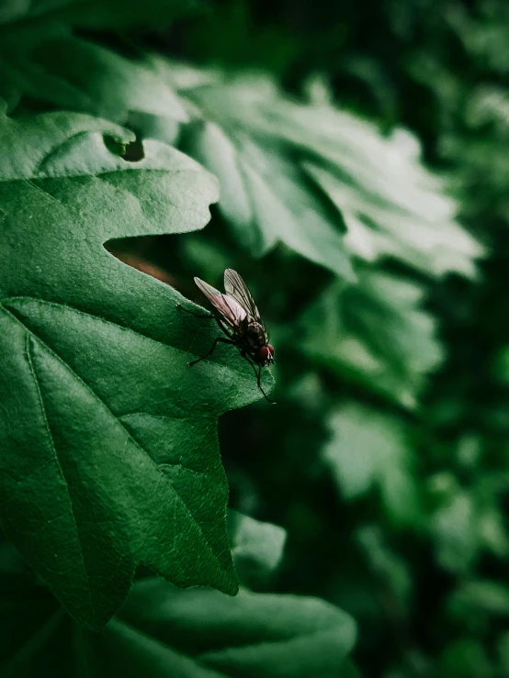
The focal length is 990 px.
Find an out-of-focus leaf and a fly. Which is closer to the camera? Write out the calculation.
Out-of-focus leaf: at (336, 169), depth ≈ 9.3 cm
Fly: at (238, 322), depth ≈ 7.1 cm
Comparison: 7.1 < 9.3
Closer: fly
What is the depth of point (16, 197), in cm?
6.5
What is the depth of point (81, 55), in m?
0.084
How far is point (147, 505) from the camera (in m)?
0.062
